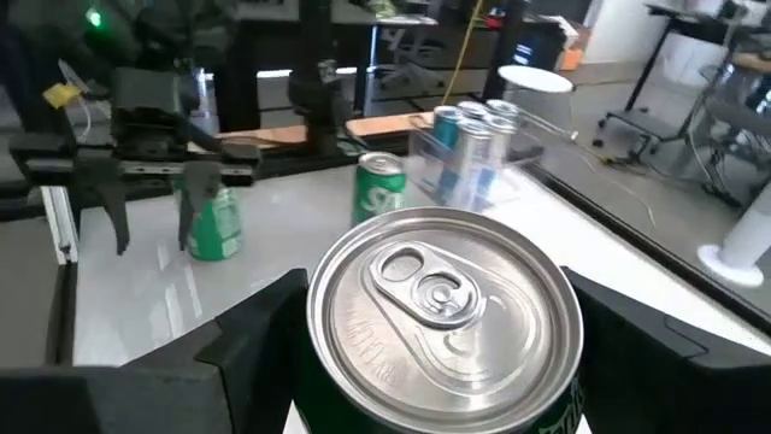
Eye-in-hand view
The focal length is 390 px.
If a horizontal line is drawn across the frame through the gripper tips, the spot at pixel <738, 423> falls below it.
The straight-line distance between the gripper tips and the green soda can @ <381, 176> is 363 mm.
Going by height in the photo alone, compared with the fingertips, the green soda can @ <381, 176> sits higher.
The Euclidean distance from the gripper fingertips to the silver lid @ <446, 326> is 22 mm.
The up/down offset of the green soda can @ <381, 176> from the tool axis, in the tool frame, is 62 mm down.
